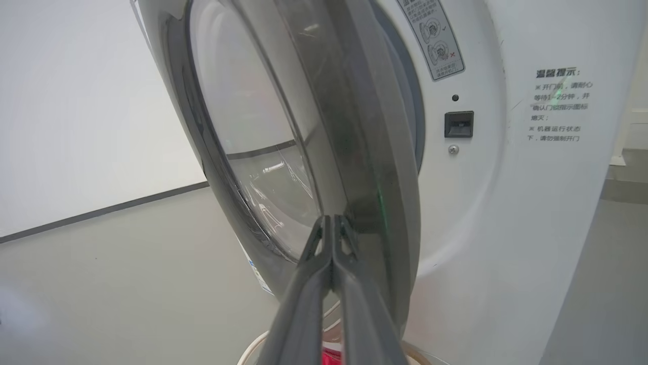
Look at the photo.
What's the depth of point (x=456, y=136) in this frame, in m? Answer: 0.198
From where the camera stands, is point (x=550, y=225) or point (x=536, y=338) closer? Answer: point (x=550, y=225)
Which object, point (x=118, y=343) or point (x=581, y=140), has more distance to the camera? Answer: point (x=118, y=343)
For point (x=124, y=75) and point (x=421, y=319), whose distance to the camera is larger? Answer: point (x=124, y=75)
